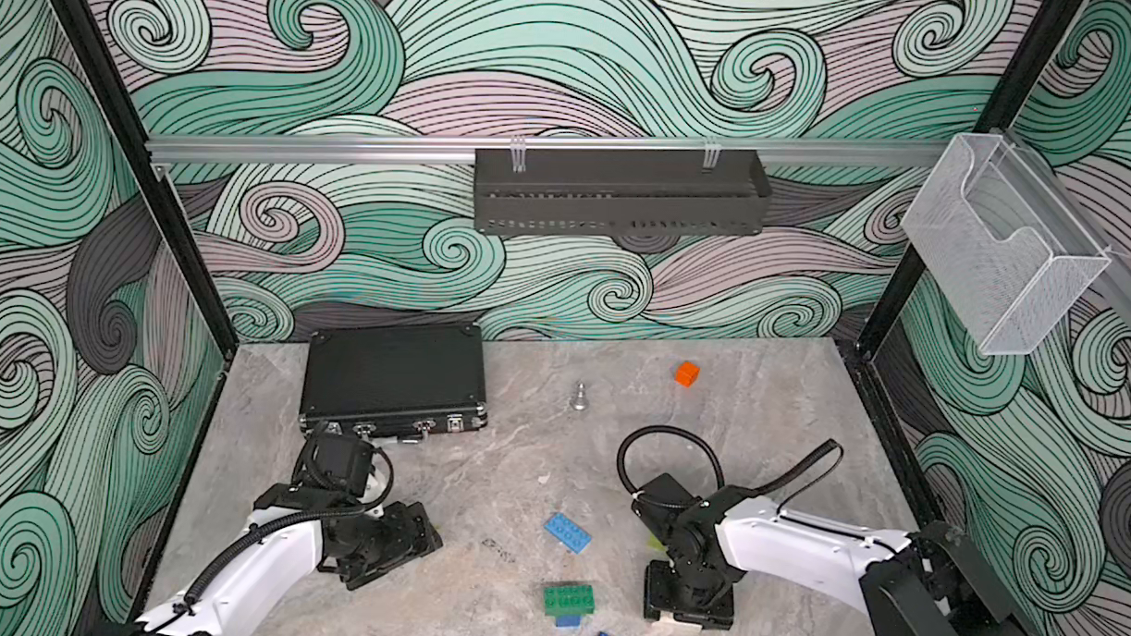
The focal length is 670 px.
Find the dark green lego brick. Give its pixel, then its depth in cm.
(559, 601), 86.6 cm
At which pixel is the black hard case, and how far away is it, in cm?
(440, 383), 110.5 cm
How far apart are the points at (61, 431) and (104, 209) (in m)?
0.31
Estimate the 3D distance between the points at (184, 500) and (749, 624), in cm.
84.5
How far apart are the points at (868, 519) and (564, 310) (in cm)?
60.1
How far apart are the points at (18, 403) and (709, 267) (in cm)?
100.8
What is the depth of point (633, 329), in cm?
124.9
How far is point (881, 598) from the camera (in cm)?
47.7
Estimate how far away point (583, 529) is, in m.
0.99
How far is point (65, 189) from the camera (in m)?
0.84
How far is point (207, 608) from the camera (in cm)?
48.0
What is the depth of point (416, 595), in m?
0.93
